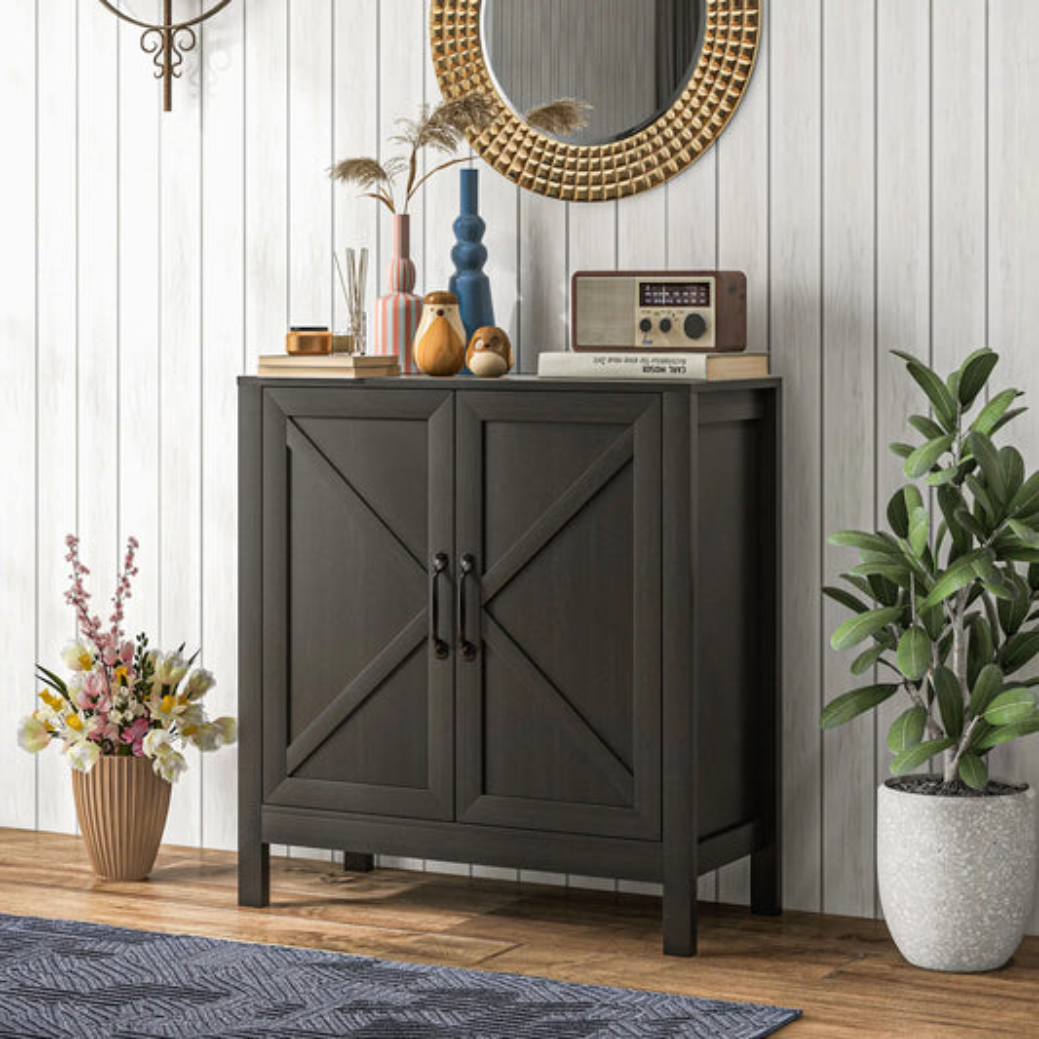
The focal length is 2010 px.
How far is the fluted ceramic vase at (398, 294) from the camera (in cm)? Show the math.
Endpoints: (407, 214), (393, 356)
Actual size ~ 29.2 cm
Apparent size = sqrt((407 - 393)**2 + (356 - 214)**2) = 143 px
Depth = focal length * actual size / apparent size = 2010 * 29.2 / 143 = 410.4 cm
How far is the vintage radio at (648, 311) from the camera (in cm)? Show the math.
Endpoints: (571, 311), (747, 311)
Actual size ~ 33.8 cm
Apparent size = 747 - 571 = 176 px
Depth = focal length * actual size / apparent size = 2010 * 33.8 / 176 = 386.0 cm
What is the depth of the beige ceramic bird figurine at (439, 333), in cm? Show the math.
Endpoints: (439, 290), (439, 376)
Actual size ~ 16.9 cm
Apparent size = 376 - 290 = 86 px
Depth = focal length * actual size / apparent size = 2010 * 16.9 / 86 = 395.0 cm
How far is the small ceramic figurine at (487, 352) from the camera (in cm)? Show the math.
Endpoints: (489, 326), (489, 378)
Actual size ~ 10.1 cm
Apparent size = 378 - 326 = 52 px
Depth = focal length * actual size / apparent size = 2010 * 10.1 / 52 = 390.4 cm
